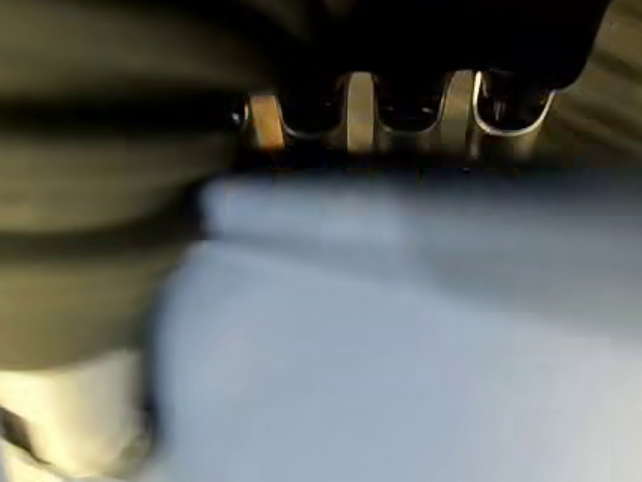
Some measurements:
What's the camera depth reading for the spot at (295, 376)? [centimeters] Roughly is fine.
Answer: 6 cm.
The spot at (396, 188) is it farther from camera than the spot at (186, 481)?
Answer: No.
What's the z-distance of the spot at (278, 225) from the camera? [centimeters] Roughly is fine.
Answer: 6 cm.
Let me know the depth of the spot at (37, 308). [centimeters] Roughly is fine.
Answer: 6 cm.
